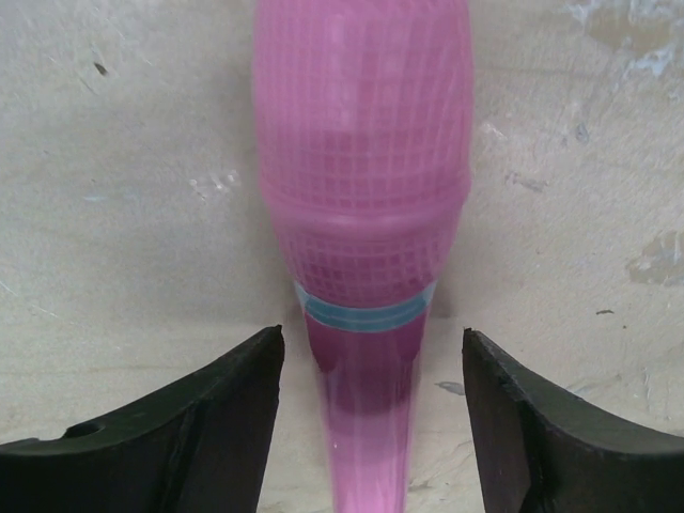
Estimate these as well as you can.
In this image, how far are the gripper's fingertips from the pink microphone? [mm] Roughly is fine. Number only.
89
